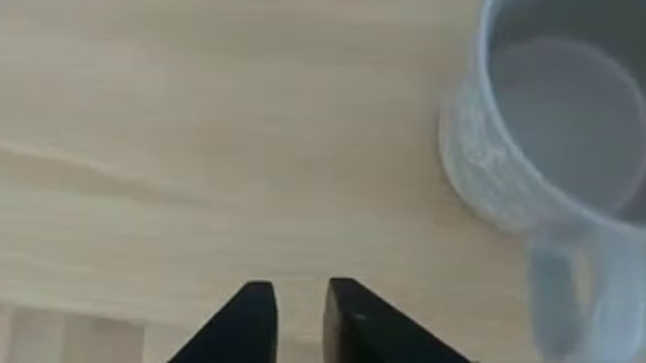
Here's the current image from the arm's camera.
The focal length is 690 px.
> Tell me how far into the scene the point at 449,274 sits, measured from the camera. Answer in mm. Answer in JSON.
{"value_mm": 282}
> The point at 419,330 nearer to the lens than the point at 24,64? Answer in JSON.
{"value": true}
> Along the viewing direction, how far away is the point at 389,145? Answer in mm. Answer in JSON.
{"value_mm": 290}
> Report the depth value at the point at 249,52. Answer in mm. Answer in JSON.
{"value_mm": 294}
> Could you estimate how far the point at 445,139 is from the camera? Answer in mm. Answer in JSON.
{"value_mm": 272}
